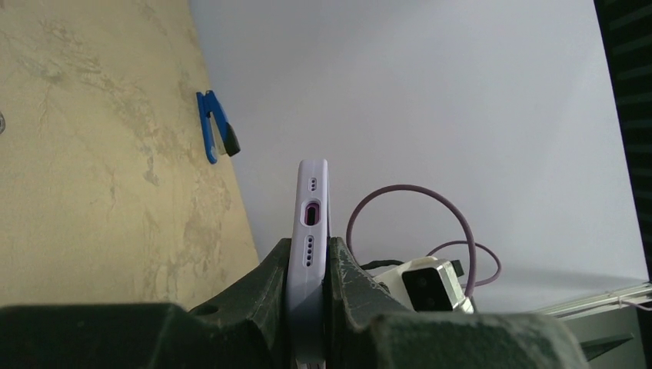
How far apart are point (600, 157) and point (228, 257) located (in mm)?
880

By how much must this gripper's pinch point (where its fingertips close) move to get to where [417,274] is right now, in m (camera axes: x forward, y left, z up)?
(0.148, -0.085, -0.053)

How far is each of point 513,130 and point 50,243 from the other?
0.867 m

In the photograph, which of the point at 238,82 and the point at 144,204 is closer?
the point at 144,204

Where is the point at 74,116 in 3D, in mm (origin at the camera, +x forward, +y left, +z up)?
(330, 258, 72)

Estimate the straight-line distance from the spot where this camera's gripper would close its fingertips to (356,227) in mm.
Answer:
683

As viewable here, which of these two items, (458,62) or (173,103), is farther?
(458,62)

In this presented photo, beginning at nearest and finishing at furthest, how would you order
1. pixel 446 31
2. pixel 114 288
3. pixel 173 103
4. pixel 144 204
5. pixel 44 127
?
pixel 44 127, pixel 114 288, pixel 144 204, pixel 173 103, pixel 446 31

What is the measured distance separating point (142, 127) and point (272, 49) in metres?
0.453

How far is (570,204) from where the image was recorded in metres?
0.796

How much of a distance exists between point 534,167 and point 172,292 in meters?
0.810

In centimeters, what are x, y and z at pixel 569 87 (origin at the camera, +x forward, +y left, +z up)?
(77.5, -56.5, 23.8)

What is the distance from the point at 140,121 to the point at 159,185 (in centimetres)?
9.1

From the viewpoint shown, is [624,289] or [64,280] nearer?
[64,280]

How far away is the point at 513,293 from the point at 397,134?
1.619ft

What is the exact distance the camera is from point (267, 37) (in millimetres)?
801

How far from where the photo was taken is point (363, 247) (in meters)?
0.827

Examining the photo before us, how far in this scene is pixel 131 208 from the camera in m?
0.382

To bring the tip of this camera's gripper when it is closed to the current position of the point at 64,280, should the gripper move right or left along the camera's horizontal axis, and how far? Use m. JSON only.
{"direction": "left", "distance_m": 0.215}

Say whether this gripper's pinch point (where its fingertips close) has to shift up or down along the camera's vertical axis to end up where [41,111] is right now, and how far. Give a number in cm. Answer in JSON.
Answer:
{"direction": "up", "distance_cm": 9.3}

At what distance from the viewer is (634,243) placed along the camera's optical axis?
31.39 inches

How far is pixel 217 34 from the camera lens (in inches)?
31.69

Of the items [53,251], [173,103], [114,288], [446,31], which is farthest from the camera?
[446,31]

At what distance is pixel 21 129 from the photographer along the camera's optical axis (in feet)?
0.887

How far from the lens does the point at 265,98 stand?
81.1 cm

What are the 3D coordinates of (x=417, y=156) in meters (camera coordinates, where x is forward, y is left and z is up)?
(0.805, -0.212, 0.076)

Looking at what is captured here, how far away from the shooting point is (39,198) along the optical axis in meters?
0.269
